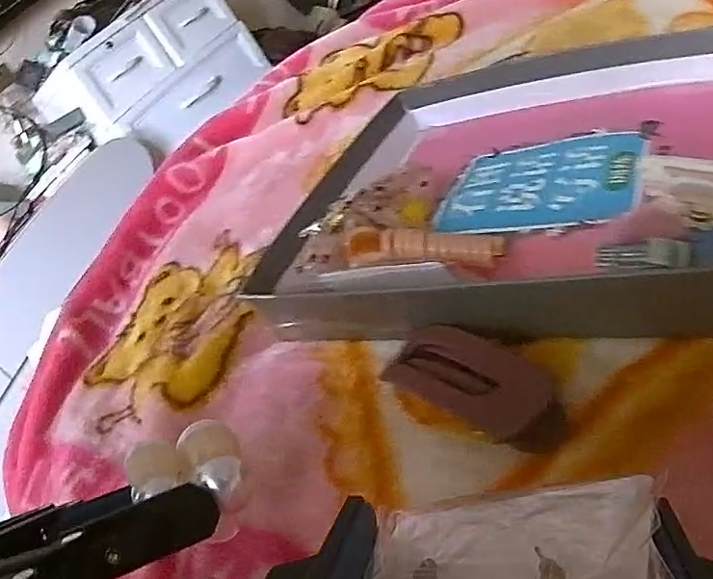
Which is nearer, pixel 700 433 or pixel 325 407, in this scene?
pixel 700 433

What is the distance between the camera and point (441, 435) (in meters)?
0.234

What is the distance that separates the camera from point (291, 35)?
1789 millimetres

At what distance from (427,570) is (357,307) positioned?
0.185m

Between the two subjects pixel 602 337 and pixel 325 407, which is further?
pixel 325 407

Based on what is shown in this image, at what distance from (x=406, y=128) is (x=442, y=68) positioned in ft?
0.481

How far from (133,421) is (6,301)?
90.9cm

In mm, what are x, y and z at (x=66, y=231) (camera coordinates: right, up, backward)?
(-666, 145, -1223)

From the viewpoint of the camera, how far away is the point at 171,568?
254mm

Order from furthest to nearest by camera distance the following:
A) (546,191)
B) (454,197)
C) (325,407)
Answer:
(454,197) → (546,191) → (325,407)

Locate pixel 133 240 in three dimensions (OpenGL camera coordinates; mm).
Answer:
(-247, 58, -618)

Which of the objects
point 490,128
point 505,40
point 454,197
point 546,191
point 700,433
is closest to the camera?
point 700,433

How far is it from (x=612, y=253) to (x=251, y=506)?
196 millimetres

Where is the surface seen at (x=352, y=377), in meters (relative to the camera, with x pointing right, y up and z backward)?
(-0.003, -0.043, -0.293)

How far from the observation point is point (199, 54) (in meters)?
1.552

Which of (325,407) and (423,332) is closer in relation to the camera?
(423,332)

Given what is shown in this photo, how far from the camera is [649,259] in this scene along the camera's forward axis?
7.75 inches

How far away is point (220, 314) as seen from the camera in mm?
423

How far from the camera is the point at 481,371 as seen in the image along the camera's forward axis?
0.719 feet

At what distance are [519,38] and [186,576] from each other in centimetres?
53.2

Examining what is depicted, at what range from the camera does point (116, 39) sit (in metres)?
1.360

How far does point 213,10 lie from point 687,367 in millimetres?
1725

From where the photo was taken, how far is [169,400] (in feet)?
1.181
